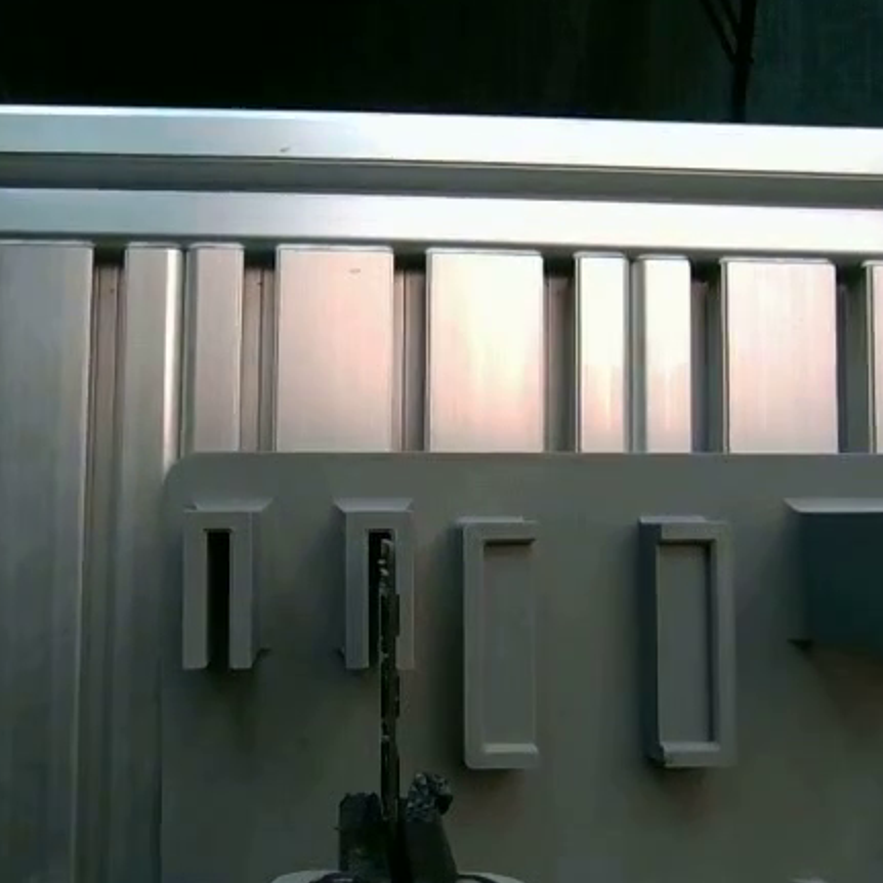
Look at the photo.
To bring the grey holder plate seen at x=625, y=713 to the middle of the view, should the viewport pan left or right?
right
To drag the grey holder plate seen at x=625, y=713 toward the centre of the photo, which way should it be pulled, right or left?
left
